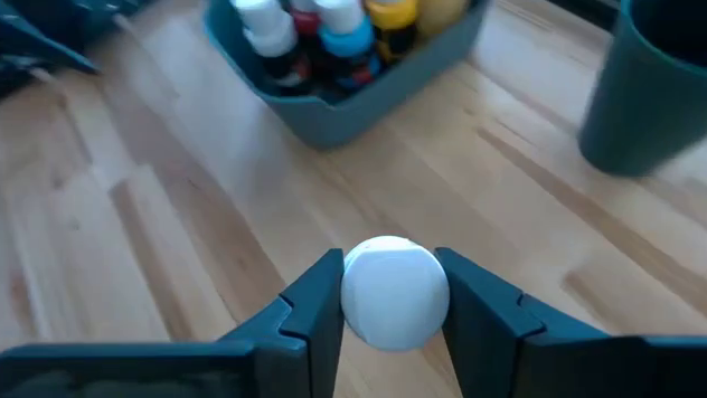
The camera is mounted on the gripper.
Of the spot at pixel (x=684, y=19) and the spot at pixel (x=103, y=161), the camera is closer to the spot at pixel (x=684, y=19).
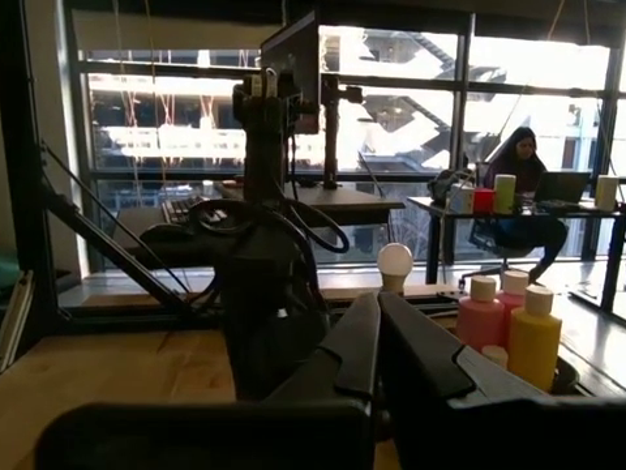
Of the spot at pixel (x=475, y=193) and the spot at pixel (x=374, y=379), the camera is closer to the spot at pixel (x=374, y=379).
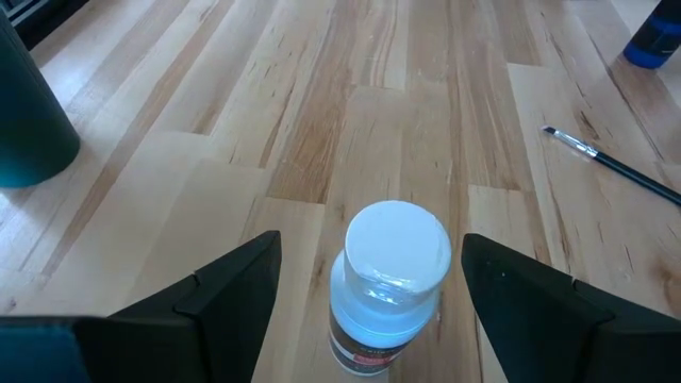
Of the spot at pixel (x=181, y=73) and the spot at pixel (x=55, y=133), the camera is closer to the spot at pixel (x=55, y=133).
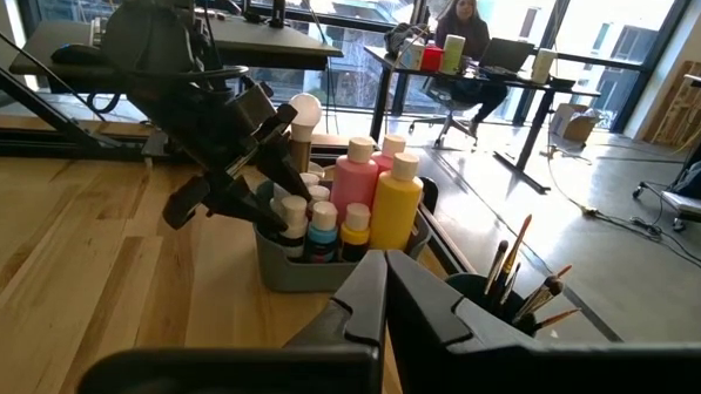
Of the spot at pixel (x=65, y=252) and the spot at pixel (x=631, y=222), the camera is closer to the spot at pixel (x=65, y=252).
